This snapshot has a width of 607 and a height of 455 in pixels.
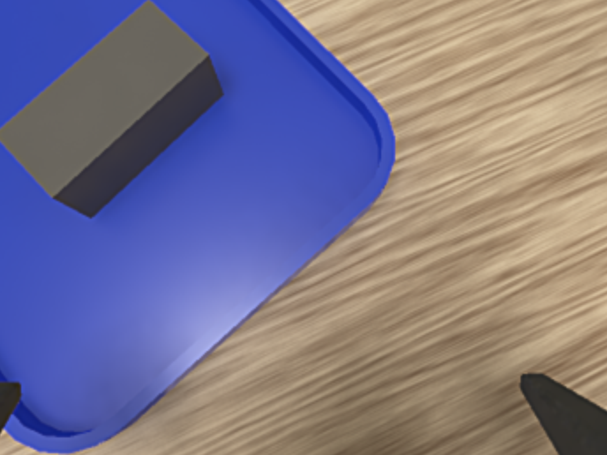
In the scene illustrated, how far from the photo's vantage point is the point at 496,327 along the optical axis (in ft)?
0.69

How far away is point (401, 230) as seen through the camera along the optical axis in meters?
0.21

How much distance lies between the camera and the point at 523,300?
210mm

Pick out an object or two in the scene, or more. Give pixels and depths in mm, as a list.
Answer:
- tray (159, 237): 213 mm
- block (113, 111): 186 mm

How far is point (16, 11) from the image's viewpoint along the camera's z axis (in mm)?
229
